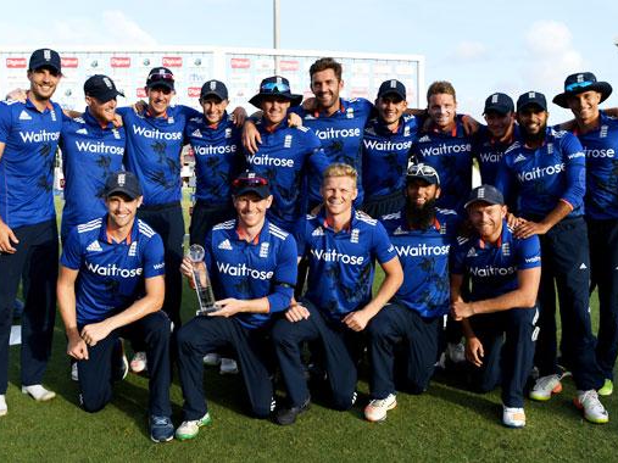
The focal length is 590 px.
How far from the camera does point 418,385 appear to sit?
424 cm

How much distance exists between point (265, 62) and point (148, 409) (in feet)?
27.2

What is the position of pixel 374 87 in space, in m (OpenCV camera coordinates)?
(1.27, -2.80, 11.46)

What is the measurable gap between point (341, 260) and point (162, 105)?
6.62ft

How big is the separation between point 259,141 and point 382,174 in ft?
3.72

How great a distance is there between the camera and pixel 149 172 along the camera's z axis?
480 cm

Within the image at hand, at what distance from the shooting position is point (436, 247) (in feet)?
14.2

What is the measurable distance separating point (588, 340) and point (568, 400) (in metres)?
0.45

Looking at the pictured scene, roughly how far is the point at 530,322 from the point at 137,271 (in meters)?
2.67

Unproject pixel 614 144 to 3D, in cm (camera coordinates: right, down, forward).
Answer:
(221, -63, 431)

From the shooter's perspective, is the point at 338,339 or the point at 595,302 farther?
the point at 595,302

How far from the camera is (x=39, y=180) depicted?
13.8 ft

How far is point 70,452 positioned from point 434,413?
2.29 meters

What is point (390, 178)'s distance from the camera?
5.13 meters

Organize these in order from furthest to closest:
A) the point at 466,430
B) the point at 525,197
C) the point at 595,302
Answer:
the point at 595,302 → the point at 525,197 → the point at 466,430

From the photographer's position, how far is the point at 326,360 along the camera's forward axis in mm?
4034

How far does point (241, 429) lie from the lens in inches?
146

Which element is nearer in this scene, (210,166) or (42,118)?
(42,118)

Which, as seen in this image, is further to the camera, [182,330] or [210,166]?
[210,166]

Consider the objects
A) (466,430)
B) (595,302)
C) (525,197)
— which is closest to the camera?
(466,430)

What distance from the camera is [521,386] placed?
386 cm

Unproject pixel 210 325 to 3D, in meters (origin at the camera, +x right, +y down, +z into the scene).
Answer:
(-0.65, 0.62, 3.85)

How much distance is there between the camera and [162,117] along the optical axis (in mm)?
4874
